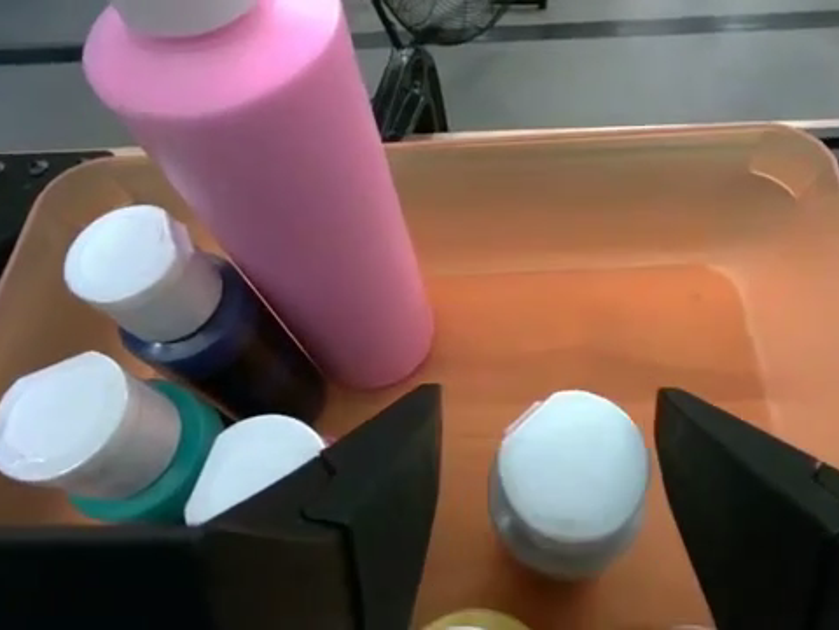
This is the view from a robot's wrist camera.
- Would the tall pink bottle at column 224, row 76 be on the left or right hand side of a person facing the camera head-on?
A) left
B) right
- B
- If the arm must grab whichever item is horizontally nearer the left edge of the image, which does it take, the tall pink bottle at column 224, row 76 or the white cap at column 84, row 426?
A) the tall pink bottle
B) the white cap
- B
